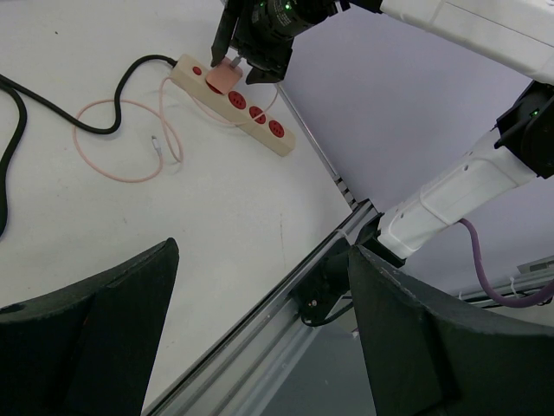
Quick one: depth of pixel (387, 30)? 65.9 centimetres.
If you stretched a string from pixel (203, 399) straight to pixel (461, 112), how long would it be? 64.6 centimetres.
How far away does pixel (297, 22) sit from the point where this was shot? 37.0 centimetres.
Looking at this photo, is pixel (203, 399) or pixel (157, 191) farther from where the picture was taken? Pixel (157, 191).
